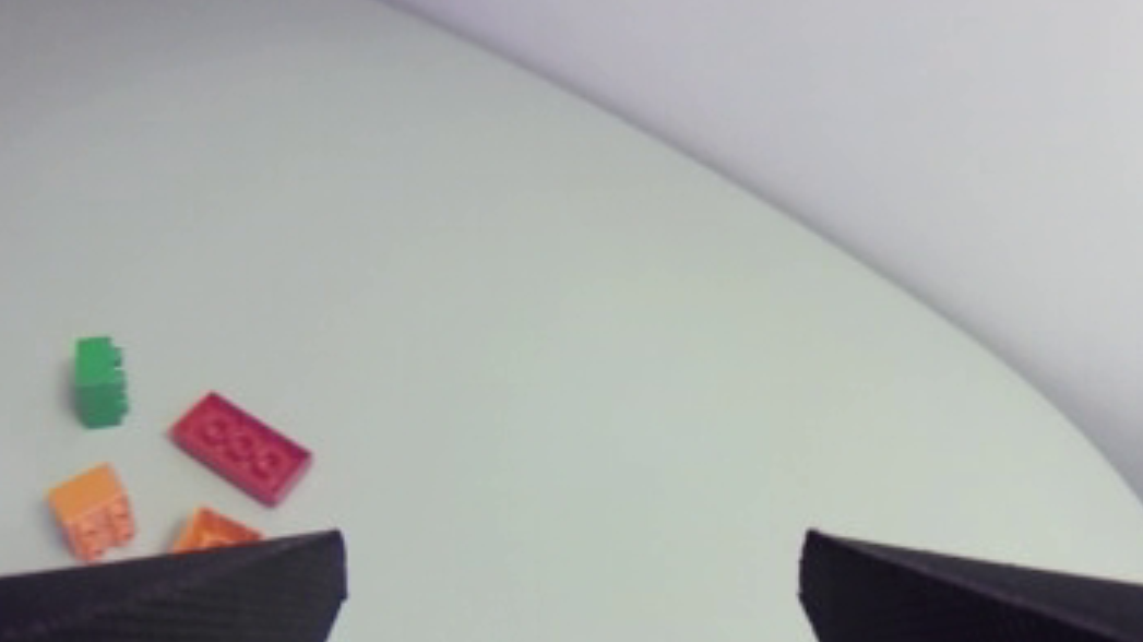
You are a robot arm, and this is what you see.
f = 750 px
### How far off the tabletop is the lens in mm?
293 mm

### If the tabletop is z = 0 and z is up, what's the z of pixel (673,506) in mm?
0 mm

